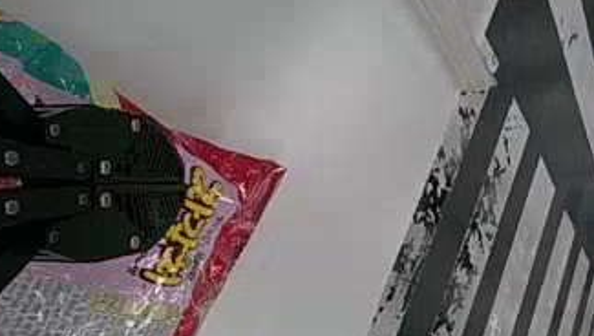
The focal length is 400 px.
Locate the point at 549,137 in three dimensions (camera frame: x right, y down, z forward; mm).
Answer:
(1961, -234, 3022)

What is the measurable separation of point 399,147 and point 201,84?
0.832 feet

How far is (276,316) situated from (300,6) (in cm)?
27.6

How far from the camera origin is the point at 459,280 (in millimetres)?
2238

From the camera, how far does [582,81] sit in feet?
11.32

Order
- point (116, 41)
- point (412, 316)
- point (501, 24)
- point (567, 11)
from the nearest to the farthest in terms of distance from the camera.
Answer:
1. point (116, 41)
2. point (412, 316)
3. point (501, 24)
4. point (567, 11)

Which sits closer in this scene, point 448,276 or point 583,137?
point 448,276

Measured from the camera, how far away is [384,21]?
0.42m

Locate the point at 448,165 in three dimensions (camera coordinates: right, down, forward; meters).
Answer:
(0.783, -0.013, 2.025)

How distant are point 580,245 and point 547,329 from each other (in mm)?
1040

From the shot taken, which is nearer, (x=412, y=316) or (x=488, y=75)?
(x=488, y=75)

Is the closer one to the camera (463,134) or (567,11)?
(463,134)

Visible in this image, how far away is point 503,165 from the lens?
2.49 meters

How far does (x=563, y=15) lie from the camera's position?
2.97m

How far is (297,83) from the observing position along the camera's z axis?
0.35m

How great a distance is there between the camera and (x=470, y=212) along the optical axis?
2.25 m

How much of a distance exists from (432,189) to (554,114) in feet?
5.98

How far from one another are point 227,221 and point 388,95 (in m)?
0.25

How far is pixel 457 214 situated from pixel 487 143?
1.608 feet

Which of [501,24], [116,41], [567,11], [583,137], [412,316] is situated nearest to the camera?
[116,41]

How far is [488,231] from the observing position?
243.8 centimetres

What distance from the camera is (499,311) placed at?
106.27 inches

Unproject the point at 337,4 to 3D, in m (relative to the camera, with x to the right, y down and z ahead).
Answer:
(0.038, -0.152, 0.372)
